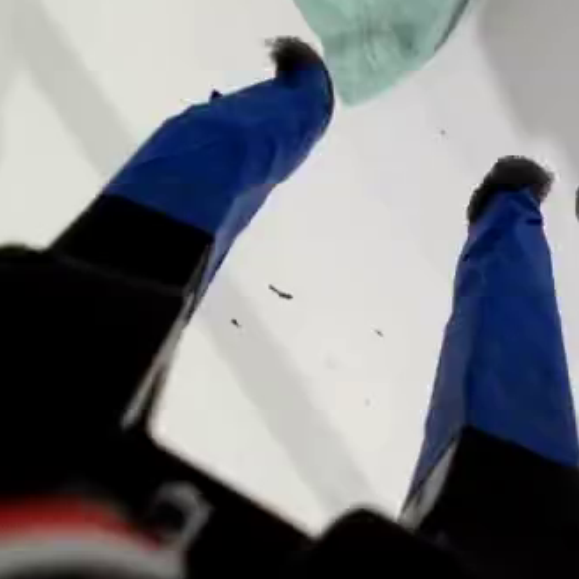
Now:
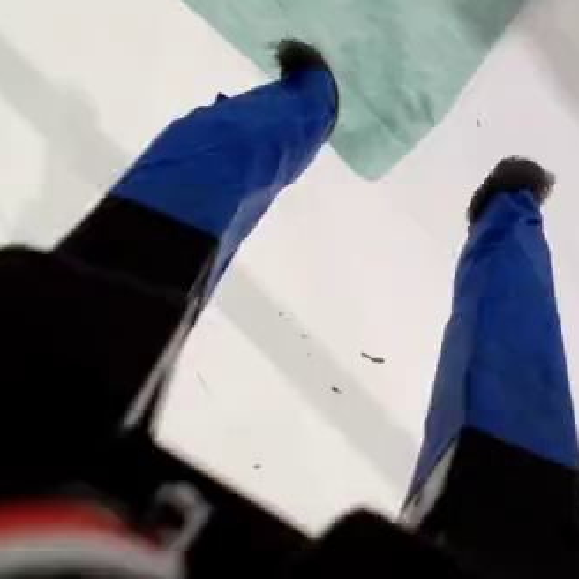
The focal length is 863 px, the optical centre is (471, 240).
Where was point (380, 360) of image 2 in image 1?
[288, 296]
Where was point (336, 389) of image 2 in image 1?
[236, 322]
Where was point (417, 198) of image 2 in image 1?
[356, 121]
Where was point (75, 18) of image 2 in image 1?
out of view
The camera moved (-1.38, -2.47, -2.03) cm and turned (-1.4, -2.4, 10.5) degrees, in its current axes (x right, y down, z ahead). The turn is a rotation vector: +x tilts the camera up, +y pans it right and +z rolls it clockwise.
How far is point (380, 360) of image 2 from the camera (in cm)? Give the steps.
Match in image 1: (288, 296)
Lens distortion: small
Without the rotation = (288, 296) rotated by (1.4, 2.4, -10.5) degrees = (337, 303)
Parallax in y = 303 - 360 = -57 px
Pixels from centre = 303 - 240 = 63 px
Depth = (focal length * move down - pixels from centre * move ahead) / parallax = (863 * (-2.47) - 63 * (-2.03)) / (-57) = (-2131.61 - (-127.89)) / (-57) = -2003.72 / (-57) = 35.2 cm
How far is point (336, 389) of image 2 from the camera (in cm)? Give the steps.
Match in image 1: (236, 322)
Lens distortion: small
Without the rotation = (236, 322) rotated by (1.4, 2.4, -10.5) degrees = (291, 338)
Parallax in y = 338 - 389 = -51 px
Pixels from centre = 338 - 240 = 98 px
Depth = (focal length * move down - pixels from centre * move ahead) / parallax = (863 * (-2.47) - 98 * (-2.03)) / (-51) = (-2131.61 - (-198.94)) / (-51) = -1932.67 / (-51) = 37.9 cm
